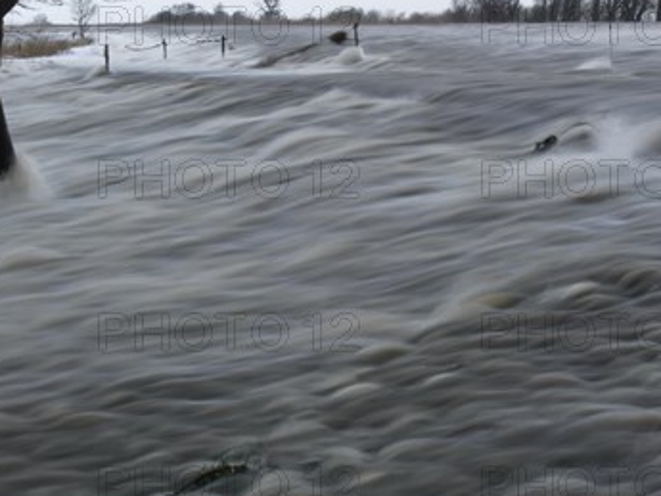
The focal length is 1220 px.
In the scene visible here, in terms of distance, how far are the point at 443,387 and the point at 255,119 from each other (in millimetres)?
14299

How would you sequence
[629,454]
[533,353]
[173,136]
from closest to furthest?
[629,454], [533,353], [173,136]

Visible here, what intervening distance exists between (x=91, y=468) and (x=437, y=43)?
35175mm

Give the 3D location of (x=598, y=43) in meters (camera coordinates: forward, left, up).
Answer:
(32.40, -7.04, 5.39)

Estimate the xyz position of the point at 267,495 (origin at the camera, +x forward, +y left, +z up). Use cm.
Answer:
(541, 28, -109)

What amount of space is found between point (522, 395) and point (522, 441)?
1.94 ft

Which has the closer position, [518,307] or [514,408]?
[514,408]

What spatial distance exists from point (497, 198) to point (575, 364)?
4735mm

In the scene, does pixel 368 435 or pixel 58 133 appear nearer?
pixel 368 435

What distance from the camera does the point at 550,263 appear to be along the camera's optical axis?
8.63m

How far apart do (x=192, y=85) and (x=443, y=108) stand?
11243 millimetres

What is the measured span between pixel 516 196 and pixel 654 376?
198 inches

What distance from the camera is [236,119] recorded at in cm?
2102

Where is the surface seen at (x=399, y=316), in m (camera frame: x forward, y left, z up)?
(8.05, -0.45, -0.45)

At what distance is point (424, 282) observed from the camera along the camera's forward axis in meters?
8.87

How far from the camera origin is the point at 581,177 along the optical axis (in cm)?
1167

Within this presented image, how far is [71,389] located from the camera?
7323 millimetres

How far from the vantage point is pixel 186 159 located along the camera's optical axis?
17406mm

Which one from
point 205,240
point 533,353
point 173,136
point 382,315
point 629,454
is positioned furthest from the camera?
point 173,136

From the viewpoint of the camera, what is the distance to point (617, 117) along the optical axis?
15151 mm

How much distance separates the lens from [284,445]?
6025 mm

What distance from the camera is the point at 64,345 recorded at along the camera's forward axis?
8.38 meters

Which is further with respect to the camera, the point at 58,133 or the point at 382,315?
the point at 58,133
